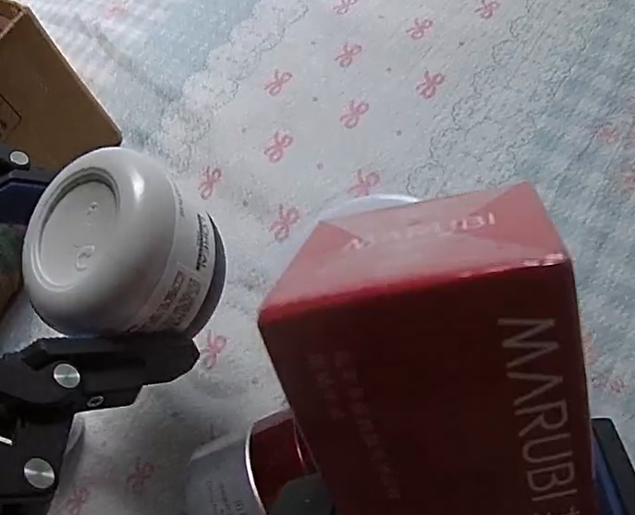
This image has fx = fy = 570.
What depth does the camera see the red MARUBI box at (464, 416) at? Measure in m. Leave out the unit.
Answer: 0.070
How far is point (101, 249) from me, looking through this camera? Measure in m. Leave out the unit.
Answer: 0.131
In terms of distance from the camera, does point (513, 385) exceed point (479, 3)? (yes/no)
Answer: no
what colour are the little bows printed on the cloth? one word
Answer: Pink
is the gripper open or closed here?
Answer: It looks open, with the black parts at the left edge spread apart.
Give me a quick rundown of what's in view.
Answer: A red MARUBI box fills the lower right, with a white jar with a printed label to its left and a red and silver container below. A brown box sits in the top left corner, and black mechanical parts show at the left edge. Everything is over a cloth with a bow pattern.
